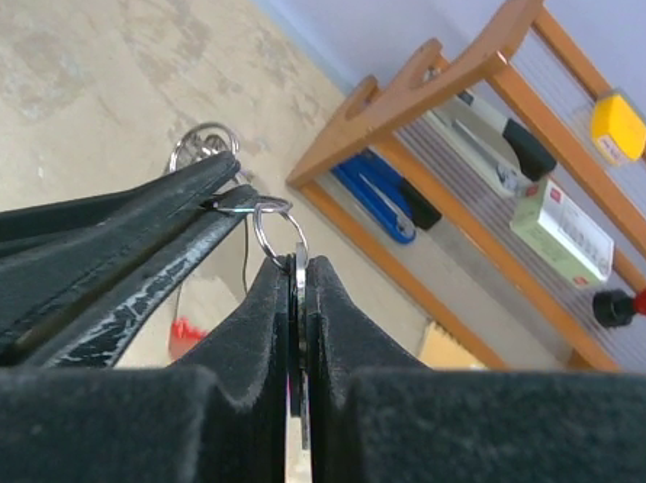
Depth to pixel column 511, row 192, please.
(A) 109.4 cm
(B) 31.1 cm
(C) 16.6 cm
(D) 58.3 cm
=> (D)
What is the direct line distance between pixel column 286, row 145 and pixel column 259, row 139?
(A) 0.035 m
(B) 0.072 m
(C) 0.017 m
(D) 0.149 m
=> (A)
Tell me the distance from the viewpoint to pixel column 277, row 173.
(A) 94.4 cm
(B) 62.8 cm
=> (B)
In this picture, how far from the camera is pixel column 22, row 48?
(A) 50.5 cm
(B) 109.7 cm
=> (A)
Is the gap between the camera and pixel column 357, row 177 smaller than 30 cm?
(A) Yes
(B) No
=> (B)
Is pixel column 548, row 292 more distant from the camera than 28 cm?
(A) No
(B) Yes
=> (B)
